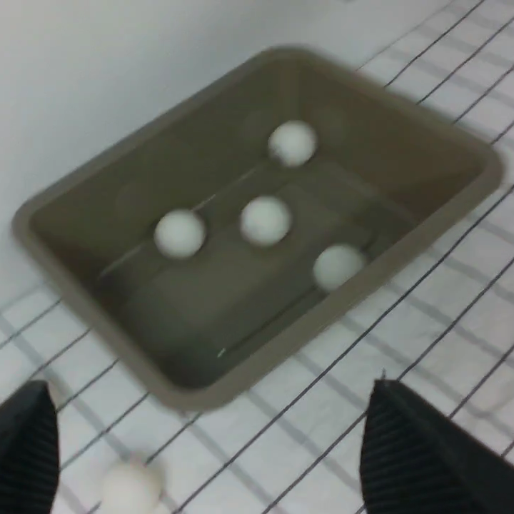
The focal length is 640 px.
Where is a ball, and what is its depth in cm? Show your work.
Position in the image: (267, 215)
Endpoints: (240, 221), (290, 221)
Apparent size = 290 - 240 = 50 px
Real size ≈ 3.7 cm
Distance = focal length × real size / apparent size = 640 × 3.7 / 50 = 47.4 cm
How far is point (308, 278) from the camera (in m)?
0.456
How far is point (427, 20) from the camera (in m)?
0.580
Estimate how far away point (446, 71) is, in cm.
53.4
